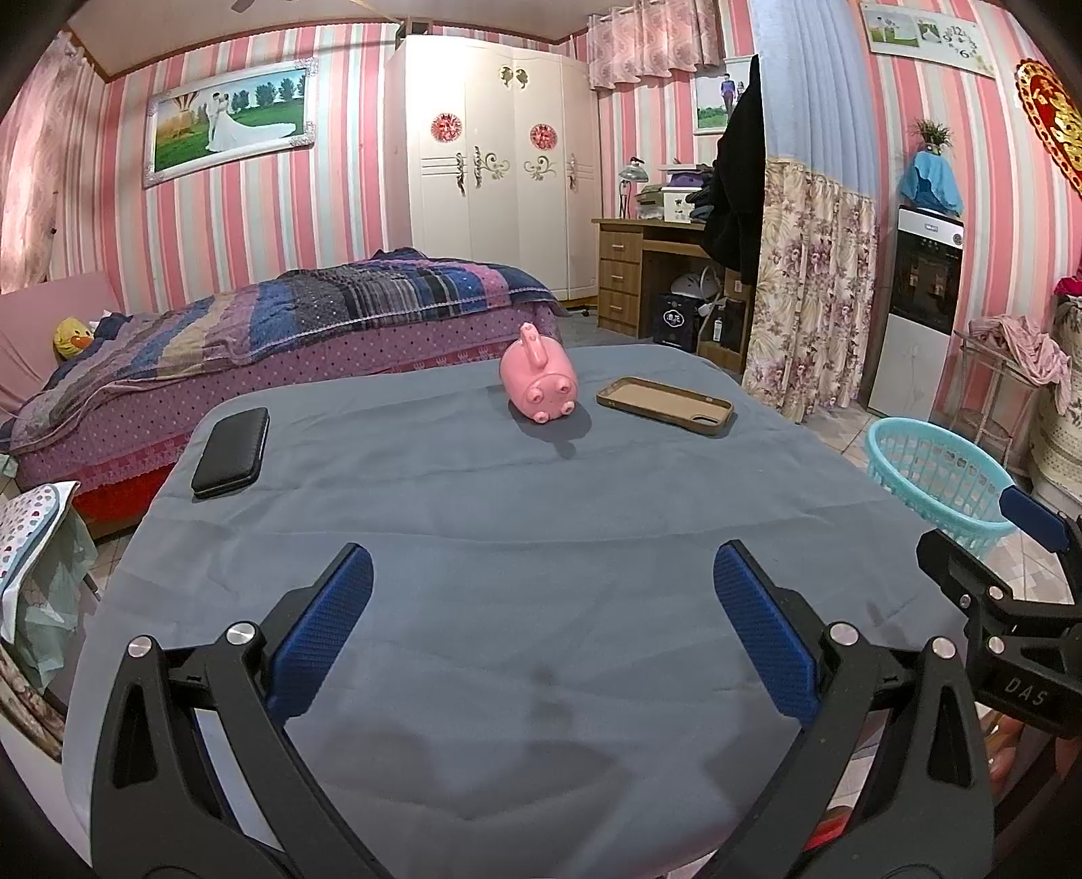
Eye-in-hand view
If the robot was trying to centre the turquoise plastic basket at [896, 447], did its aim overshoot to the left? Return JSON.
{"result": "yes"}

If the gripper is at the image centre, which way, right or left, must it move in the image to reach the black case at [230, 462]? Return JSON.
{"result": "left"}

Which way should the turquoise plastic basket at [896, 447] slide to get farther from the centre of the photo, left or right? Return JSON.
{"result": "right"}

